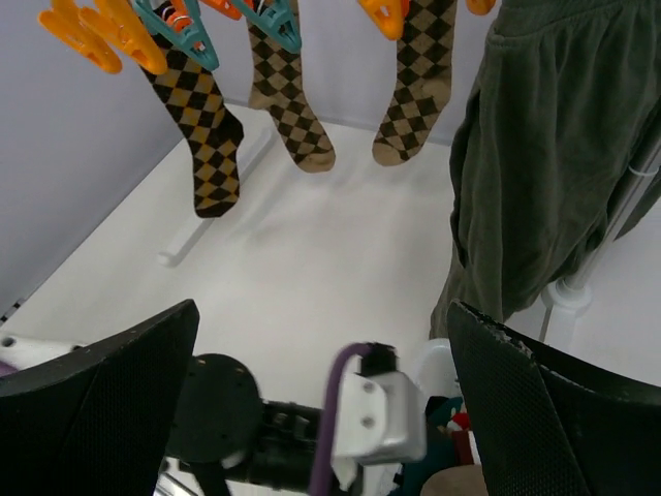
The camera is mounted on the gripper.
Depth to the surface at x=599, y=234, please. 421 mm
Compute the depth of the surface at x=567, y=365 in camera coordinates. 88 mm
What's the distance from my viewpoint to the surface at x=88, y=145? 830 mm
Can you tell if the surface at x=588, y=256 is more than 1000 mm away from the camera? no
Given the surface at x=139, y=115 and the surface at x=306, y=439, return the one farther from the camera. the surface at x=139, y=115
